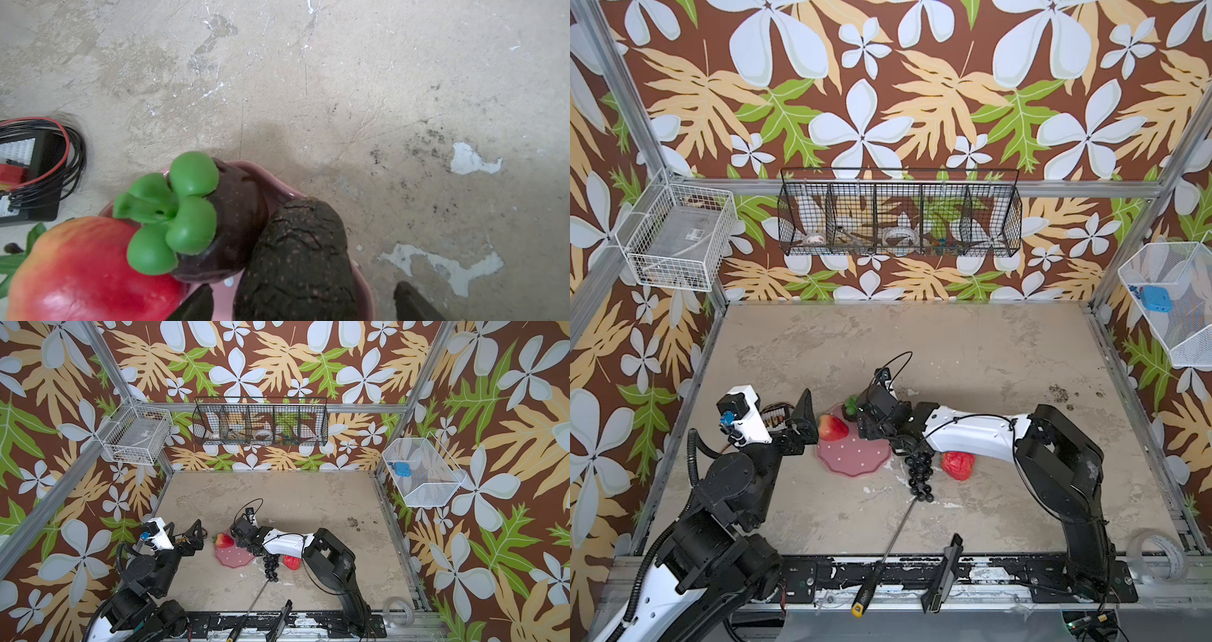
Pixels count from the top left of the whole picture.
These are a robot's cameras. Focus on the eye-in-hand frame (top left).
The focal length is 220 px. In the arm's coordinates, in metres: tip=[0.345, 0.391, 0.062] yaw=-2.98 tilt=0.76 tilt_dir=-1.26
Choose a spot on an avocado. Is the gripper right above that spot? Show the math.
Avocado: at (296, 282)
Going straight down, the gripper lands at: (302, 297)
Offset right in the image ≈ 0.000 m
Offset up in the image ≈ 0.008 m
Image right, in the arm's axes = (cos(yaw), sin(yaw)) = (cos(-2.98), sin(-2.98)) = (-0.987, -0.161)
Image up, in the arm's axes = (-sin(yaw), cos(yaw)) = (0.161, -0.987)
Move = offset right · image right + offset up · image up = 0.000 · (-0.987, -0.161) + 0.008 · (0.161, -0.987) = (0.001, -0.008) m
Target = tip + move = (0.345, 0.391) + (0.001, -0.008) = (0.346, 0.383) m
Length of the move = √(0.001² + (-0.008)²) = 0.008 m
Lined up (within 0.02 m)? 0.008 < 0.02, so yes
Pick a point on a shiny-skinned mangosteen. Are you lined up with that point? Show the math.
Shiny-skinned mangosteen: at (233, 220)
Going straight down, the gripper lands at: (302, 297)
Offset right in the image ≈ -0.029 m
Offset up in the image ≈ 0.029 m
Image right, in the arm's axes = (cos(yaw), sin(yaw)) = (cos(-2.98), sin(-2.98)) = (-0.987, -0.161)
Image up, in the arm's axes = (-sin(yaw), cos(yaw)) = (0.161, -0.987)
Move = offset right · image right + offset up · image up = -0.029 · (-0.987, -0.161) + 0.029 · (0.161, -0.987) = (0.033, -0.024) m
Target = tip + move = (0.345, 0.391) + (0.033, -0.024) = (0.378, 0.367) m
Length of the move = √(0.033² + (-0.024)²) = 0.041 m
Lined up (within 0.02 m)? 0.041 ≥ 0.02, so no
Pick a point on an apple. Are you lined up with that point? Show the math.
Apple: at (82, 285)
Going straight down, the gripper lands at: (302, 297)
Offset right in the image ≈ -0.101 m
Offset up in the image ≈ 0.002 m
Image right, in the arm's axes = (cos(yaw), sin(yaw)) = (cos(-2.98), sin(-2.98)) = (-0.987, -0.161)
Image up, in the arm's axes = (-sin(yaw), cos(yaw)) = (0.161, -0.987)
Move = offset right · image right + offset up · image up = -0.101 · (-0.987, -0.161) + 0.002 · (0.161, -0.987) = (0.100, 0.014) m
Target = tip + move = (0.345, 0.391) + (0.100, 0.014) = (0.445, 0.405) m
Length of the move = √(0.100² + 0.014²) = 0.101 m
Lined up (within 0.02 m)? 0.101 ≥ 0.02, so no
